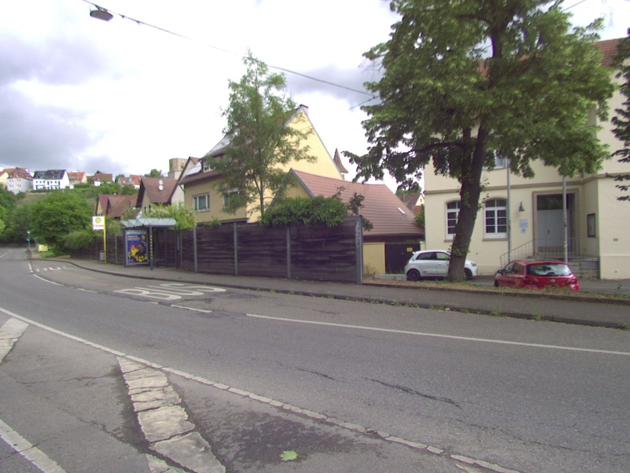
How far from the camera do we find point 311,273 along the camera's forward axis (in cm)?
1467

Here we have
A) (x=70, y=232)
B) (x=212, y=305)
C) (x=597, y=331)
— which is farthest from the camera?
(x=70, y=232)

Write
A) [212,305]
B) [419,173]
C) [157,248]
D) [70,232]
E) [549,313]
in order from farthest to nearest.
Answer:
[70,232], [157,248], [419,173], [212,305], [549,313]

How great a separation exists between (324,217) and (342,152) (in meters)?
2.93

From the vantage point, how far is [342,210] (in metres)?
13.8

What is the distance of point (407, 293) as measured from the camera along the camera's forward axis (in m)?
11.2

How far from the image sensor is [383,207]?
35.7 metres

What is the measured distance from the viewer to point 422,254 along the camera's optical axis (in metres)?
23.1

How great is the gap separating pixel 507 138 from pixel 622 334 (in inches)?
349

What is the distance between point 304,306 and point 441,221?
16.5 m

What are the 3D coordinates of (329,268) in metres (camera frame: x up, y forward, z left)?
(-1.00, 14.22, -0.46)

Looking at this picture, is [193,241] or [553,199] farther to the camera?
[553,199]

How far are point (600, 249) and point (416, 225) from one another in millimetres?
16858

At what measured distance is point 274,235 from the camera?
15.9m

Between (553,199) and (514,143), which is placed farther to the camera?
(553,199)

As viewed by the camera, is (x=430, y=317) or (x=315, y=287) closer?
(x=430, y=317)

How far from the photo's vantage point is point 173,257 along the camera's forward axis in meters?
24.2

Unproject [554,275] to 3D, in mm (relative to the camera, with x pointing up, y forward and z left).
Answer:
(-1145, 13783, -7242)

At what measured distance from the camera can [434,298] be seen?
412 inches

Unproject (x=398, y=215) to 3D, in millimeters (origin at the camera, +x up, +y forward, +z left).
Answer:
(1646, 36181, -6763)

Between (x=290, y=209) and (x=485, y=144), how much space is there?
250 inches

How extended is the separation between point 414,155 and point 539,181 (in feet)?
31.9

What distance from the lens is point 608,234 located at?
20549 mm
